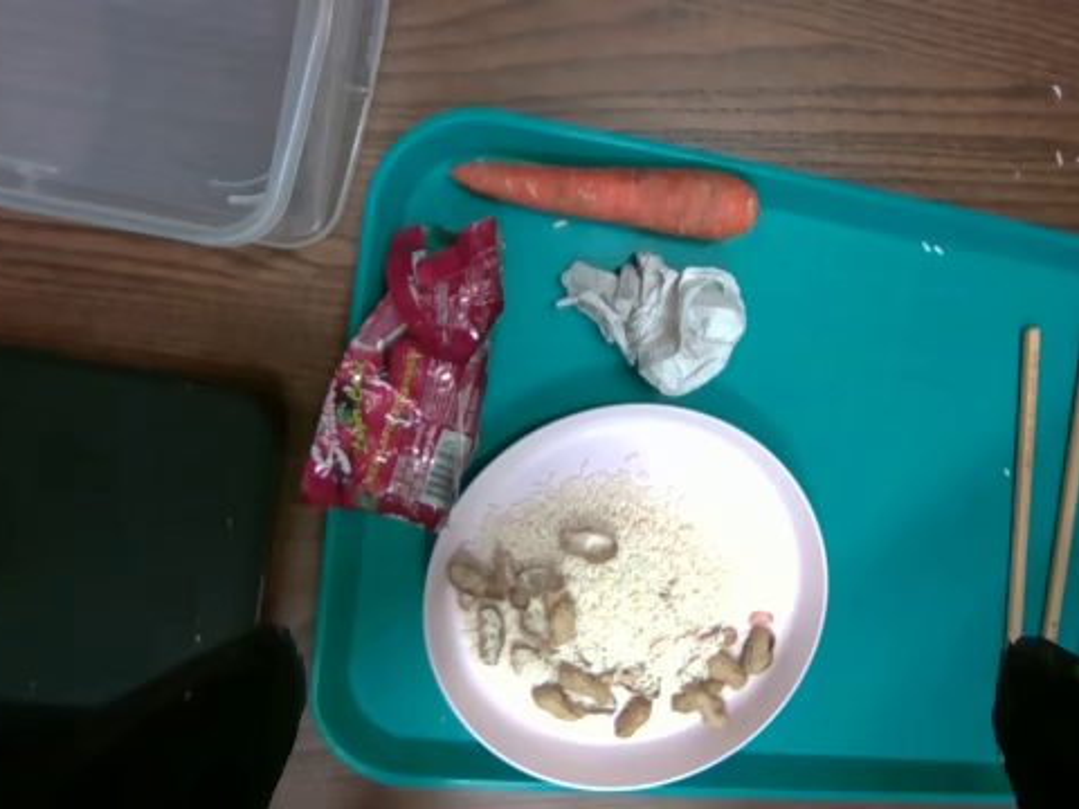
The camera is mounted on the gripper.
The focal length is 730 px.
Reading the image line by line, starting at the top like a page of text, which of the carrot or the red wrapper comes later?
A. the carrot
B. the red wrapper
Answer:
B
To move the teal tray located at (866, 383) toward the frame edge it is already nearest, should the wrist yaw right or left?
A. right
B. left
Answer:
B
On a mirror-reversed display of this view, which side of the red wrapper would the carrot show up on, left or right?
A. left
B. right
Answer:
A
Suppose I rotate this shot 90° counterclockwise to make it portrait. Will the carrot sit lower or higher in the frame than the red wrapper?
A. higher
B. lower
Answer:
A
